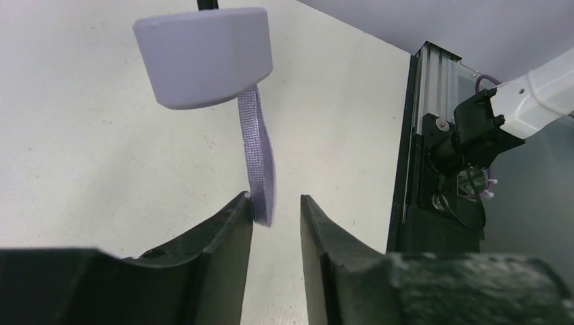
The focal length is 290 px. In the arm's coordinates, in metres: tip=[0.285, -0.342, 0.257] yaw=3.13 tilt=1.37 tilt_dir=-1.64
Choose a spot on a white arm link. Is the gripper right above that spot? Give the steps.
White arm link: at (542, 95)
Where the gripper would land: (231, 267)
Gap right in the picture ≈ 0.322 m
Gap up in the picture ≈ 0.177 m
Picture right, in the arm's axes = (cos(yaw), sin(yaw)) = (cos(3.13), sin(3.13)) = (-1.000, 0.012)
Picture up, in the arm's axes = (-sin(yaw), cos(yaw)) = (-0.012, -1.000)
Move = gap right · picture right + gap up · picture up = 0.322 · (-1.000, 0.012) + 0.177 · (-0.012, -1.000) = (-0.324, -0.173) m
Goal = tip + move = (0.285, -0.342) + (-0.324, -0.173) = (-0.039, -0.515) m
Distance to move = √((-0.324)² + (-0.173)²) = 0.367 m
Lined up (within 0.02 m)? 0.367 ≥ 0.02, so no
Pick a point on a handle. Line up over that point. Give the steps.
Handle: at (204, 57)
Where the gripper would land: (231, 267)
Gap right in the picture ≈ -0.038 m
Gap up in the picture ≈ 0.016 m
Picture right, in the arm's axes = (cos(yaw), sin(yaw)) = (cos(3.13), sin(3.13)) = (-1.000, 0.012)
Picture up, in the arm's axes = (-sin(yaw), cos(yaw)) = (-0.012, -1.000)
Move = gap right · picture right + gap up · picture up = -0.038 · (-1.000, 0.012) + 0.016 · (-0.012, -1.000) = (0.038, -0.016) m
Goal = tip + move = (0.285, -0.342) + (0.038, -0.016) = (0.323, -0.358) m
Distance to move = √(0.038² + (-0.016)²) = 0.041 m
Lined up already (within 0.02 m)? 0.041 ≥ 0.02, so no
